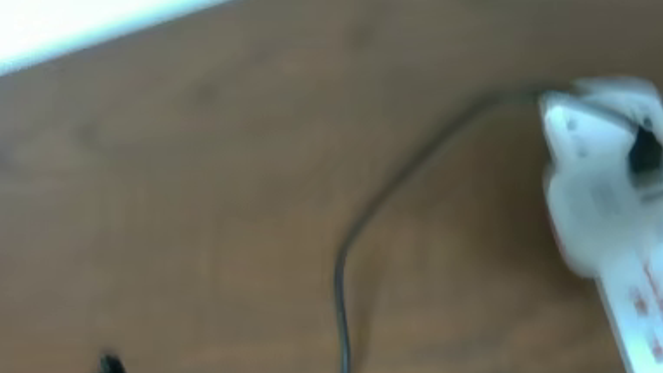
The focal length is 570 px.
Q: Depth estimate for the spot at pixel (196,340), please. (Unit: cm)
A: 35.6 centimetres
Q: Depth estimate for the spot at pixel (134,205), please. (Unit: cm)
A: 42.7 centimetres
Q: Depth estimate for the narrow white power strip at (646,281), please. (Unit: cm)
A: 25.3 centimetres
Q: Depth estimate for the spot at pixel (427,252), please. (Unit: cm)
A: 32.8 centimetres
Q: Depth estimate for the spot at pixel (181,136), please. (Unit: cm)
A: 44.4 centimetres
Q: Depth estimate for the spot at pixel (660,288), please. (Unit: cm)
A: 24.9 centimetres
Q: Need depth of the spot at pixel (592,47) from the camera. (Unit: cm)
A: 35.2 centimetres
